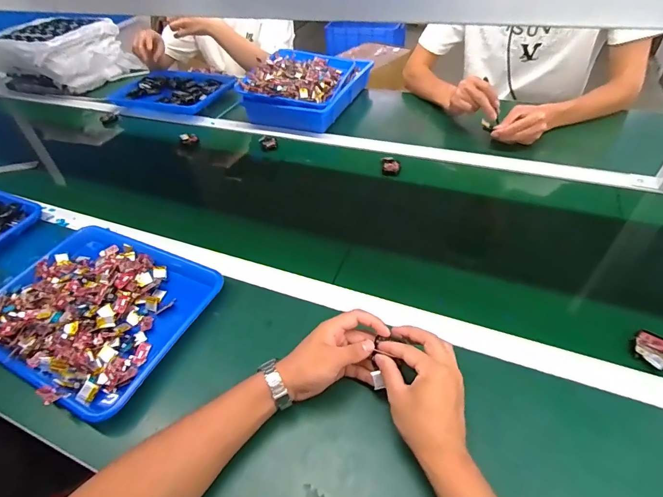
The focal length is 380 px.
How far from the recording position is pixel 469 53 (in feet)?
3.22

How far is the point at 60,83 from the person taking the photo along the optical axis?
3.594ft

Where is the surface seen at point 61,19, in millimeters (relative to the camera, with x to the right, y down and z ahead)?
(-875, -740, 1181)

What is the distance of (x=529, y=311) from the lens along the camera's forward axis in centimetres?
76.5

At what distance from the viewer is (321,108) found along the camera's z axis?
870mm

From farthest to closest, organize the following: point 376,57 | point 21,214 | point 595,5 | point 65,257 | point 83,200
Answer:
point 376,57
point 83,200
point 21,214
point 65,257
point 595,5

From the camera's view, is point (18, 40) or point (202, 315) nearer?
point (202, 315)

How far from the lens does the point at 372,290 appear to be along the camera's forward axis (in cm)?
89.9

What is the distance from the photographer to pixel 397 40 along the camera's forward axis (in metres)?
2.51

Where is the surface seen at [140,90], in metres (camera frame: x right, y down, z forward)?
(-0.555, -0.460, 1.071)

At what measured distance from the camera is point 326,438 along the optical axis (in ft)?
1.38

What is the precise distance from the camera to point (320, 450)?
1.349ft

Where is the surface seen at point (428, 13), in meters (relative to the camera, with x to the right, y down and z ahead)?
(0.075, -0.184, 0.299)

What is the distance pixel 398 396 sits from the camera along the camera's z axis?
0.39m

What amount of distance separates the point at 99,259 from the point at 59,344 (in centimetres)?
17.3

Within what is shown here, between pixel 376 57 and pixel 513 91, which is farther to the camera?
pixel 376 57

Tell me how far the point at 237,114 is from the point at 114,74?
50.8cm

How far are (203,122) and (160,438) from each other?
32.75 inches

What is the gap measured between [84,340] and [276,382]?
28.5 cm

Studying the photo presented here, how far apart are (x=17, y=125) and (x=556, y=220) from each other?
5.779ft

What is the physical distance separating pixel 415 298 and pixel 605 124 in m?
0.60

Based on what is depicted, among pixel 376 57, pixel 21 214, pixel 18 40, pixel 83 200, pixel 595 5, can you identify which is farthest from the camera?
pixel 376 57

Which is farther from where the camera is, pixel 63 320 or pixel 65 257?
pixel 65 257
